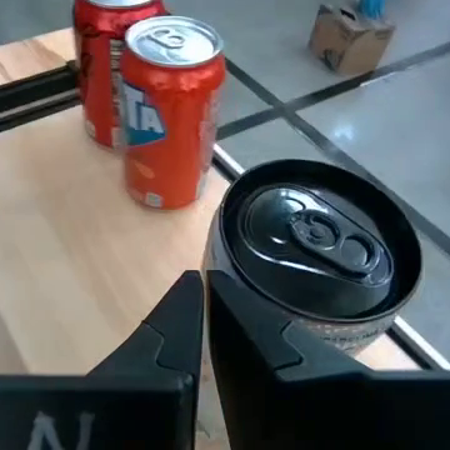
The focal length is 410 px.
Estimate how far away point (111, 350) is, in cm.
24.3
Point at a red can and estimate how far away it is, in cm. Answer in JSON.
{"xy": [173, 60], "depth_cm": 22.1}
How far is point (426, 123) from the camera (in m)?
1.856
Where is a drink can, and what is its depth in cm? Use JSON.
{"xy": [315, 243], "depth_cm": 15.0}
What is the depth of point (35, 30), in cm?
215.3
